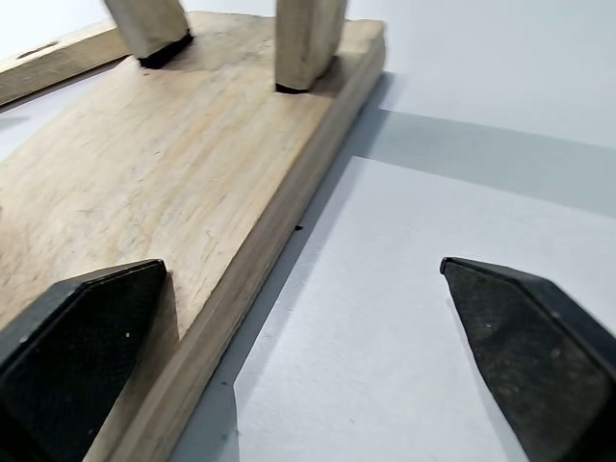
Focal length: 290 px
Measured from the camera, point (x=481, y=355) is 3.1 in away.
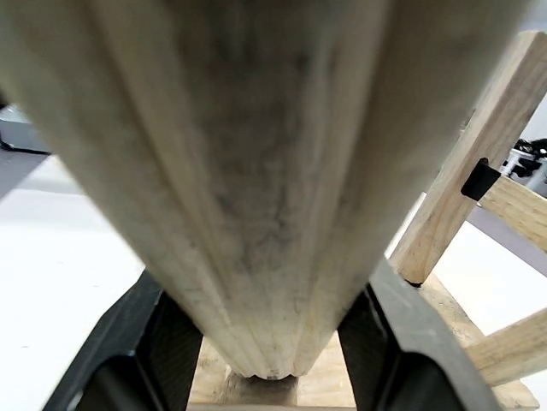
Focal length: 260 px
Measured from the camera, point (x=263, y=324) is 2.7 in away.
